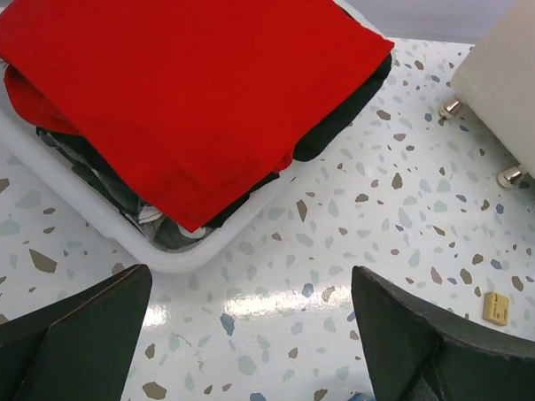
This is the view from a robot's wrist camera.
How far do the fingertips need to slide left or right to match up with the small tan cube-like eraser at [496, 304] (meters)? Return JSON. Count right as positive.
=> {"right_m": 0.265}
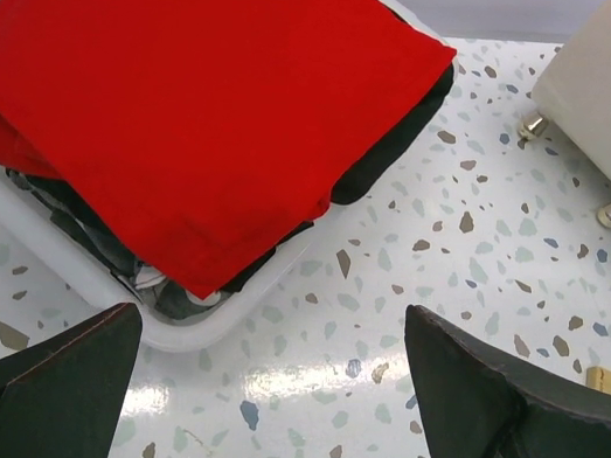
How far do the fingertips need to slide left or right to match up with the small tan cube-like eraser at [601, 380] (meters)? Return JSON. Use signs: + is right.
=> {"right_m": 0.270}
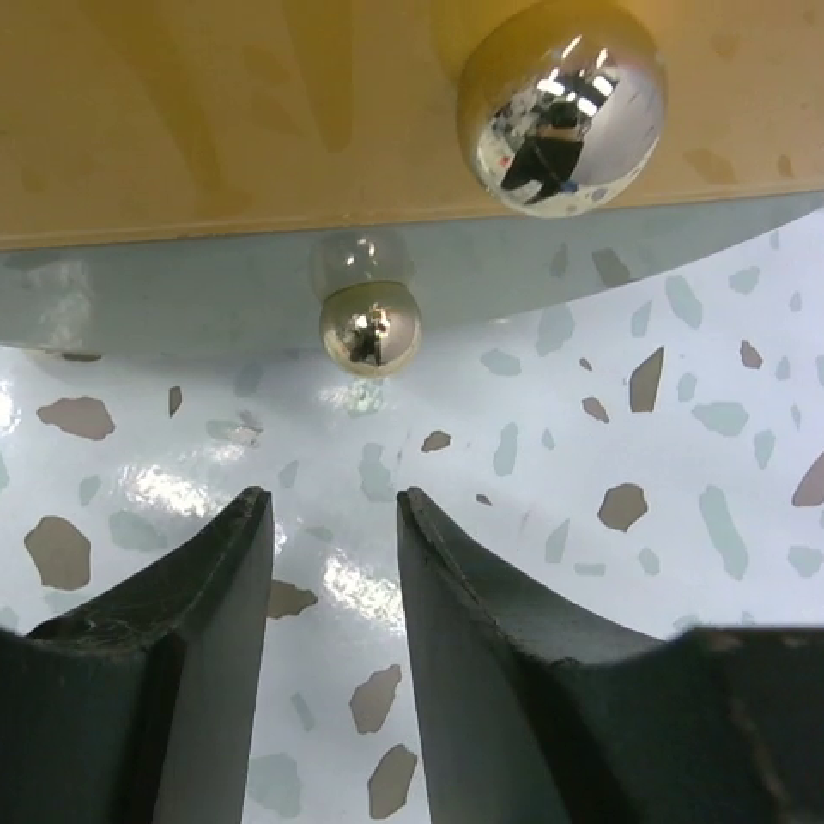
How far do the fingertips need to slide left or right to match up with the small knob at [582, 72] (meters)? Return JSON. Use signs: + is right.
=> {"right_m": 0.029}
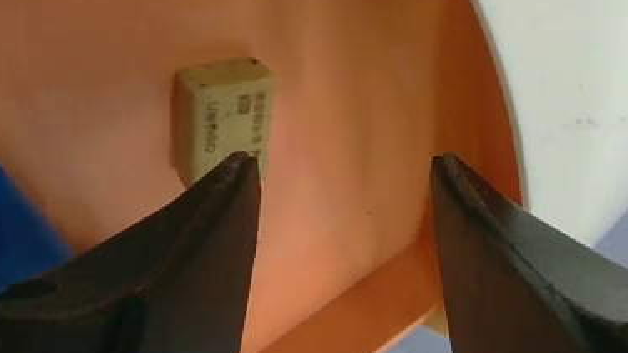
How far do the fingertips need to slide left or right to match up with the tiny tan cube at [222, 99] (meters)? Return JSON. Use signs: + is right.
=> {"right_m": -0.029}
